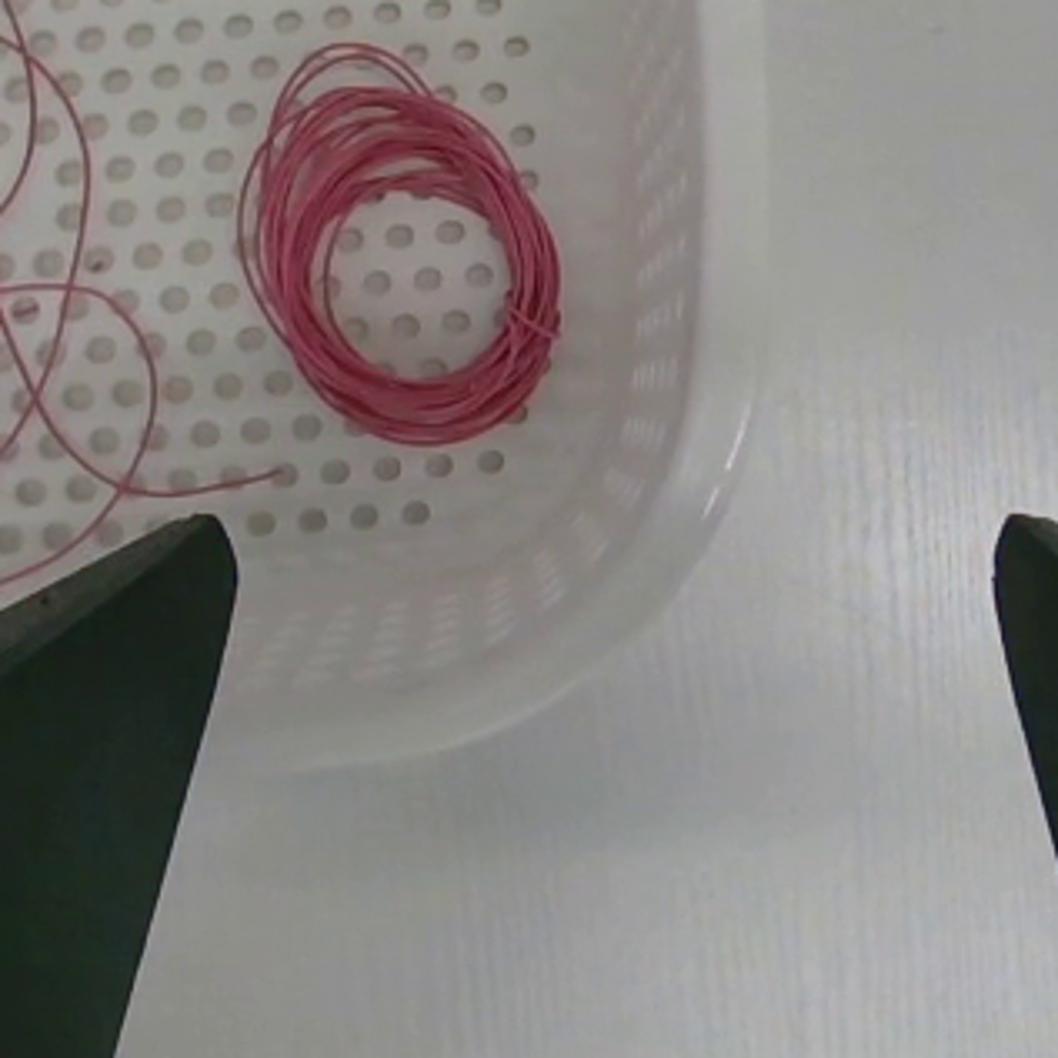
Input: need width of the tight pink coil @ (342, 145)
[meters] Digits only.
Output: 0.063
